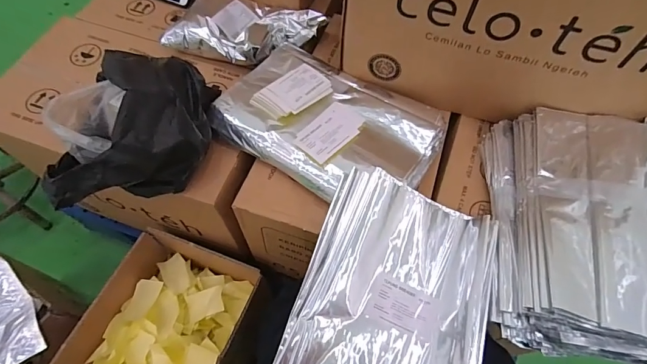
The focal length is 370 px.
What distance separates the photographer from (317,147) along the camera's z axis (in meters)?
0.51

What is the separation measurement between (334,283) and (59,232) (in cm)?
94.2

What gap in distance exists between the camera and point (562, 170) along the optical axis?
0.49 metres

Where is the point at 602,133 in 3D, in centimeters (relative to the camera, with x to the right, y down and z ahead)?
(38.6, -6.8, 51.0)

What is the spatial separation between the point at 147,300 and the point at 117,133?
39.7 cm

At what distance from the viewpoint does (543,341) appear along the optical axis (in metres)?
0.41

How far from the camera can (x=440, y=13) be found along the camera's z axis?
18.64 inches

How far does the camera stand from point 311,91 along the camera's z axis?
21.81 inches

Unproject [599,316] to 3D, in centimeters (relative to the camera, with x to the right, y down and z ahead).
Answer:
(28.5, 13.8, 38.1)

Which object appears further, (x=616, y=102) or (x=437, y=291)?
(x=616, y=102)

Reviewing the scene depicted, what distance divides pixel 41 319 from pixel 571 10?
88.9 cm

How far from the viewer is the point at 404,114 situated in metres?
0.55

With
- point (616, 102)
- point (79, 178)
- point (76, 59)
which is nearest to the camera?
point (79, 178)

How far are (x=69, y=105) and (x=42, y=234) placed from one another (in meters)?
0.79

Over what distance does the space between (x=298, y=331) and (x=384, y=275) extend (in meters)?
0.12

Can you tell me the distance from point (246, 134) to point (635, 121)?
54.0 centimetres

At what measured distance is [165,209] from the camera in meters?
0.67

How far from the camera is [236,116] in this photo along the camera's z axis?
1.786 ft

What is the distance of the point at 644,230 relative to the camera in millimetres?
422

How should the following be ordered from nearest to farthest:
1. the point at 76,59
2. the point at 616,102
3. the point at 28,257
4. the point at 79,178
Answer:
the point at 79,178, the point at 616,102, the point at 76,59, the point at 28,257

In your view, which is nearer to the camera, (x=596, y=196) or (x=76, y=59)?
(x=596, y=196)

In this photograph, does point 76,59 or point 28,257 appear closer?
point 76,59

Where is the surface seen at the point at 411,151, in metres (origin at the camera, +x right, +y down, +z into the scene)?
(0.124, -0.042, 0.518)
